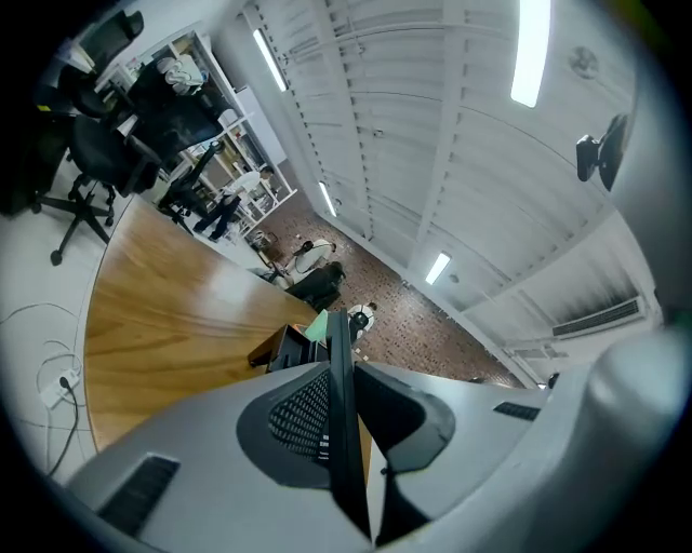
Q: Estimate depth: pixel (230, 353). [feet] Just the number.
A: 0.6
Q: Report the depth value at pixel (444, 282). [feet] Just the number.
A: 10.4
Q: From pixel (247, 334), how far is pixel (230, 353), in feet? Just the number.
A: 0.2
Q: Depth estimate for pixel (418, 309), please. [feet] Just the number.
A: 11.2
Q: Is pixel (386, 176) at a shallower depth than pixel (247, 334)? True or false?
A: False.
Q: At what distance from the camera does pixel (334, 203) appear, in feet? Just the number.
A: 14.1
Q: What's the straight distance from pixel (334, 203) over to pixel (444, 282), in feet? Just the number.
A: 11.2
